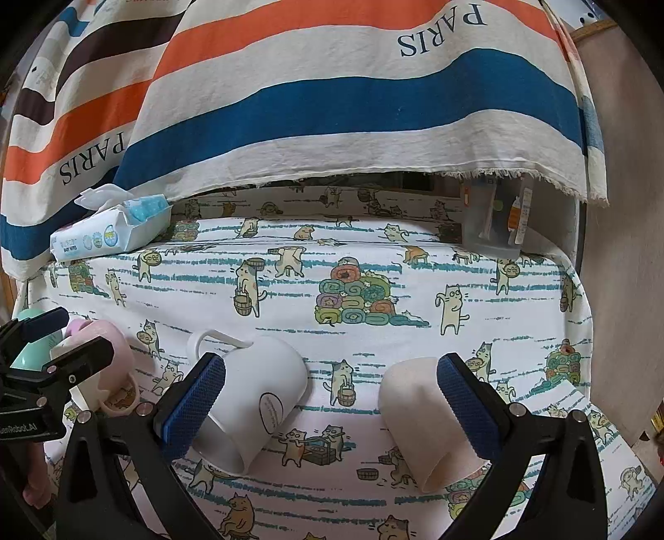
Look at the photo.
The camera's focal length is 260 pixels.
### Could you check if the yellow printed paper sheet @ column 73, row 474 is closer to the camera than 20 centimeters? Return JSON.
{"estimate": null}

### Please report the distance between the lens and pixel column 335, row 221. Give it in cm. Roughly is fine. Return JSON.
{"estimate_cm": 32}

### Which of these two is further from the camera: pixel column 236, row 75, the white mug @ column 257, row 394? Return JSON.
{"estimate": "pixel column 236, row 75"}

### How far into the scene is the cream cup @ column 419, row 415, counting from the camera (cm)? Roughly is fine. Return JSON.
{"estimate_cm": 16}

